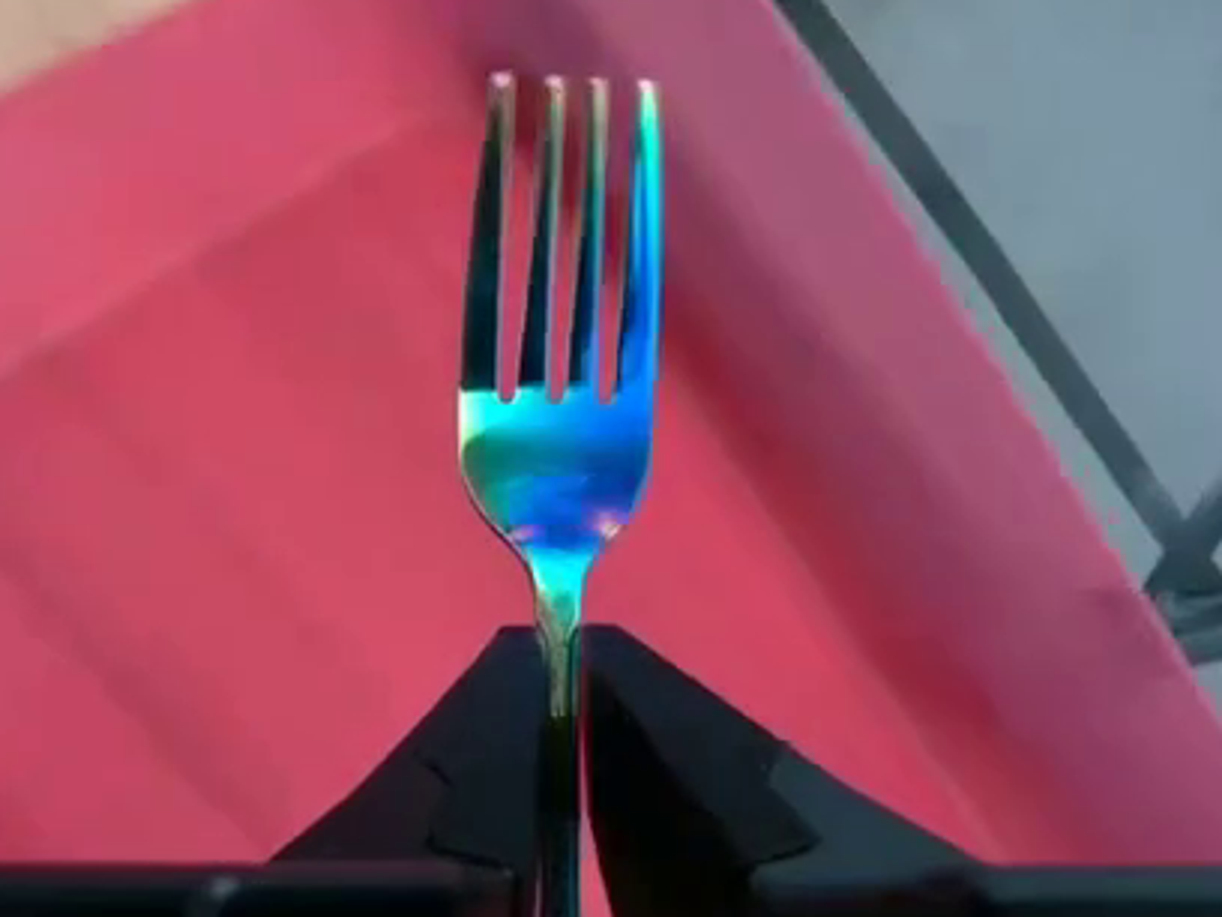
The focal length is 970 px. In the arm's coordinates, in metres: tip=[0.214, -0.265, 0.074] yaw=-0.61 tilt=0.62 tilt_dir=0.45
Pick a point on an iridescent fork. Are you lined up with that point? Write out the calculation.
Iridescent fork: at (567, 406)
Where the gripper would land, going straight down: (394, 662)
Offset right in the image ≈ -0.005 m (as if seen from straight overhead; perspective puts the point's pixel right of the landing spot)
Offset up in the image ≈ 0.026 m
Image right, in the arm's axes = (cos(yaw), sin(yaw)) = (cos(-0.61), sin(-0.61)) = (0.820, -0.573)
Image up, in the arm's axes = (-sin(yaw), cos(yaw)) = (0.573, 0.820)
Move = offset right × image right + offset up × image up = -0.005 × (0.820, -0.573) + 0.026 × (0.573, 0.820) = (0.011, 0.024) m
New position = tip + move = (0.214, -0.265) + (0.011, 0.024) = (0.225, -0.241) m
Length of the move = √(0.011² + 0.024²) = 0.026 m
Lined up (within 0.02 m)? 0.026 ≥ 0.02, so no
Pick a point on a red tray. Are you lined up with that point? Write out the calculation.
Red tray: at (127, 549)
Where the gripper would land, going straight down: (394, 662)
Offset right in the image ≈ -0.049 m
Offset up in the image ≈ 0.019 m
Image right, in the arm's axes = (cos(yaw), sin(yaw)) = (cos(-0.61), sin(-0.61)) = (0.820, -0.573)
Image up, in the arm's axes = (-sin(yaw), cos(yaw)) = (0.573, 0.820)
Move = offset right × image right + offset up × image up = -0.049 × (0.820, -0.573) + 0.019 × (0.573, 0.820) = (-0.029, 0.044) m
New position = tip + move = (0.214, -0.265) + (-0.029, 0.044) = (0.185, -0.221) m
Length of the move = √((-0.029)² + 0.044²) = 0.053 m
Lined up (within 0.02 m)? 0.053 ≥ 0.02, so no
